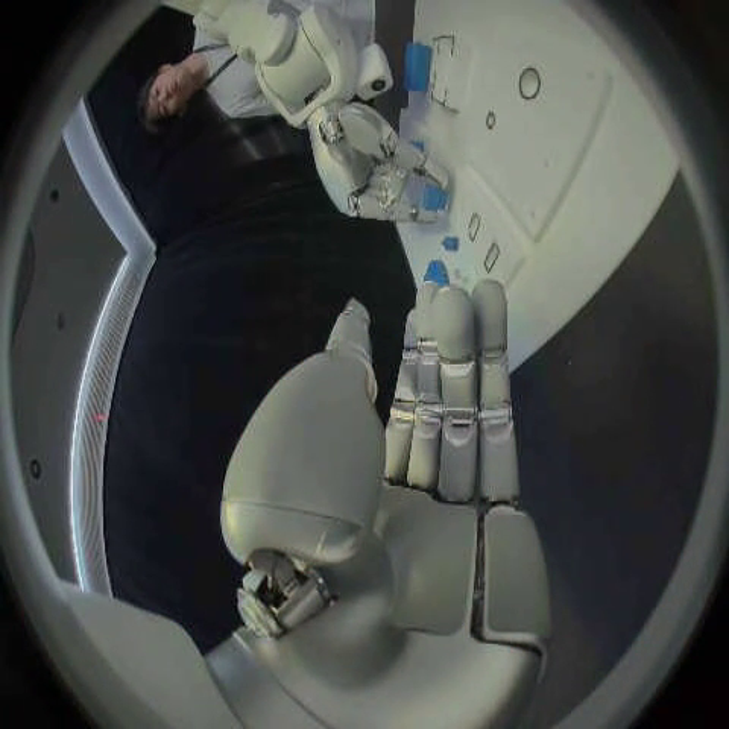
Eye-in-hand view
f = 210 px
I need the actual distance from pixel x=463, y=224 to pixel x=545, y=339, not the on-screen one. approx. 5.2 inches
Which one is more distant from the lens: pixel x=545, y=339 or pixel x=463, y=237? pixel x=463, y=237
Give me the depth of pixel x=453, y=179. approx. 7.4 inches
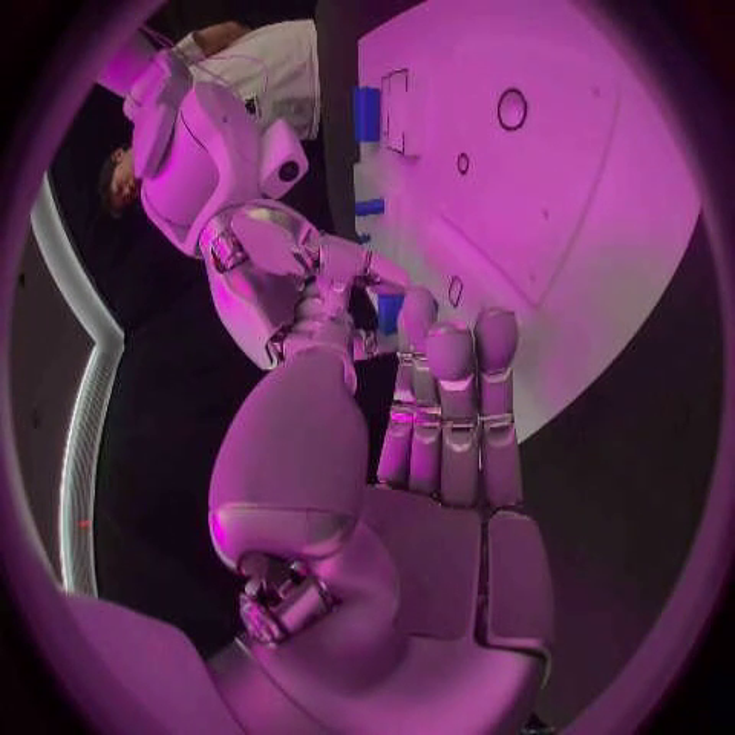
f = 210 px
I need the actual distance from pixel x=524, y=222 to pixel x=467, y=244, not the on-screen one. approx. 2.0 inches
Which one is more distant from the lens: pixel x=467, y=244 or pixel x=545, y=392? pixel x=467, y=244
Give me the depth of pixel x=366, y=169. approx. 9.7 inches
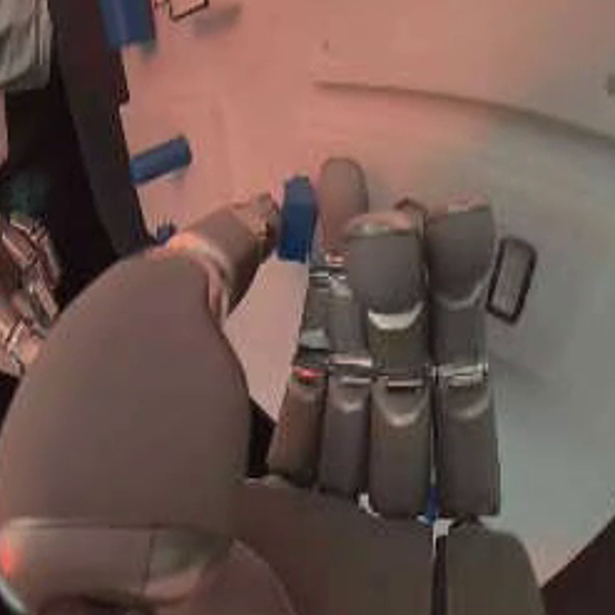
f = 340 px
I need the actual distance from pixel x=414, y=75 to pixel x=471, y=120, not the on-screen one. approx. 0.8 inches
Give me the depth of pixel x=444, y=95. approx. 3.6 inches
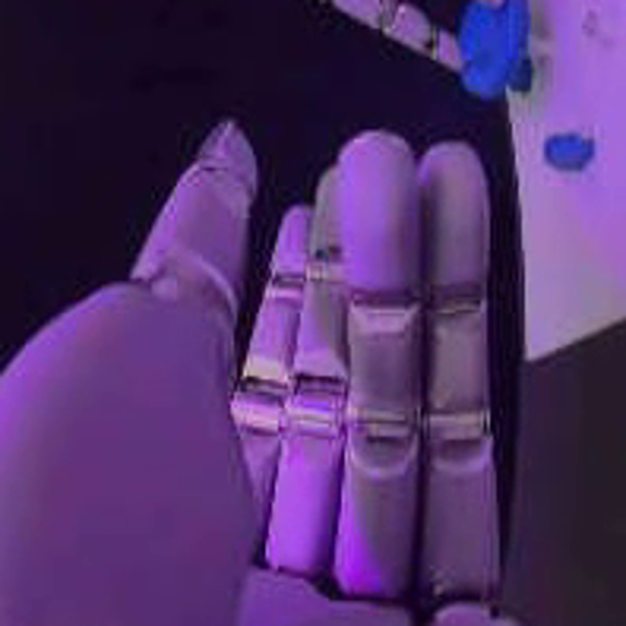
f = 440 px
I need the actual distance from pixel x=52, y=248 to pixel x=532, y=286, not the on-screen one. approx. 28.7 inches
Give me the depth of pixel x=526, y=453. approx. 11.0 inches
